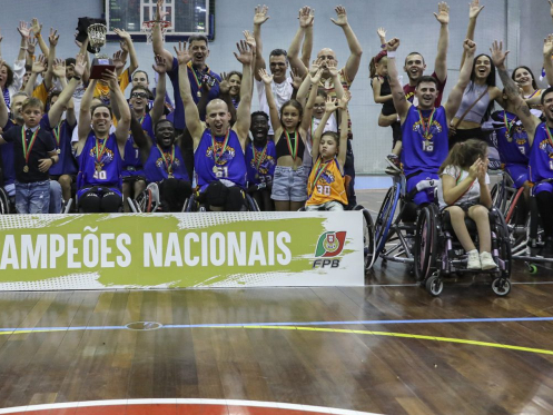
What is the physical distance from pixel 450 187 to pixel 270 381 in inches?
89.3

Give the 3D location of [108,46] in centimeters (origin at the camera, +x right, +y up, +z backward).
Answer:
(-362, 348, -1501)

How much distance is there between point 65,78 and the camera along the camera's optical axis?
6.45 m

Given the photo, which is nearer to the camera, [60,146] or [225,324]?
[225,324]

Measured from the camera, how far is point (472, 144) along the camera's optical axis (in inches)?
188

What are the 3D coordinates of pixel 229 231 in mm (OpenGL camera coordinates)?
(-320, -163, -4831)

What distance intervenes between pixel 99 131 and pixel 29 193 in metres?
0.78

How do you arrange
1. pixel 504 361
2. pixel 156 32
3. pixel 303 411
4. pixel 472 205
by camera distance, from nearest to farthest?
pixel 303 411
pixel 504 361
pixel 472 205
pixel 156 32

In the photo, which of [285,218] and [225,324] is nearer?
[225,324]

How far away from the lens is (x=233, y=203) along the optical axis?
212 inches

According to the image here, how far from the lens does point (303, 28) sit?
21.7 ft

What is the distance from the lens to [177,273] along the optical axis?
4785mm

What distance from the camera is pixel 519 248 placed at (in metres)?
5.66

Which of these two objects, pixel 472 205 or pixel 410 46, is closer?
pixel 472 205

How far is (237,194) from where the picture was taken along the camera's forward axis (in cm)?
541

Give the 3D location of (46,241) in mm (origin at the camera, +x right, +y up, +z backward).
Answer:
(-1533, -232, -4649)

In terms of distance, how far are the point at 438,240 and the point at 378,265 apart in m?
1.24

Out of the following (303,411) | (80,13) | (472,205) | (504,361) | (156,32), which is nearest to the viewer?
(303,411)

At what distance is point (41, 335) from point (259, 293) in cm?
158

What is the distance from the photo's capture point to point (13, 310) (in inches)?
162

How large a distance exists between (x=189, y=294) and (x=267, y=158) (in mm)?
1685

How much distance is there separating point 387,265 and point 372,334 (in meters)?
2.25

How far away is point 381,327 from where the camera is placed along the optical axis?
3909 millimetres
